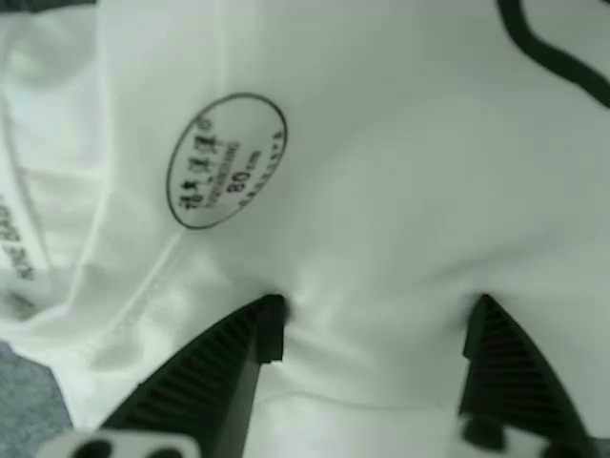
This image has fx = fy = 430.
The distance from the camera to pixel (545, 105) comes out to 3.9 inches.
